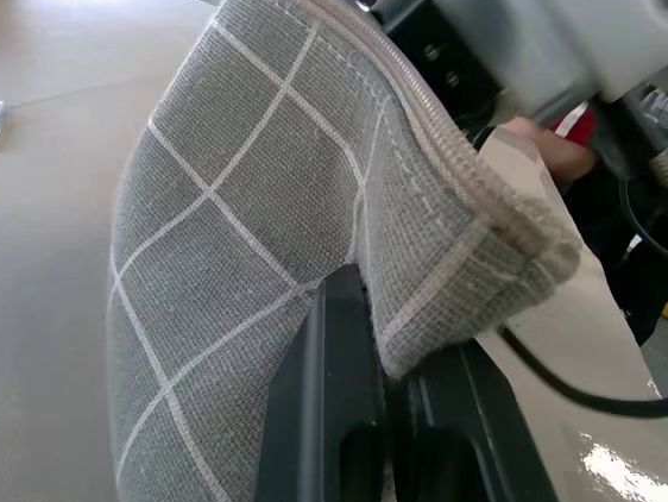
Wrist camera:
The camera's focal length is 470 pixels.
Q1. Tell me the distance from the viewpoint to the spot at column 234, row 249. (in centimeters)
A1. Somewhere near 10.7cm.

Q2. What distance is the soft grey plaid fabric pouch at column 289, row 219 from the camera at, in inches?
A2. Close to 4.1in.

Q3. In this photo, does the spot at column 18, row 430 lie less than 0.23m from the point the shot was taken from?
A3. yes

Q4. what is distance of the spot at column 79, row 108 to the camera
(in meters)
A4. 0.272m.

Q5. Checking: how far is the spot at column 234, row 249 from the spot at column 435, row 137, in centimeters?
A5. It's about 5.7cm.

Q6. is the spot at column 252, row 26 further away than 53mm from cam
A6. yes

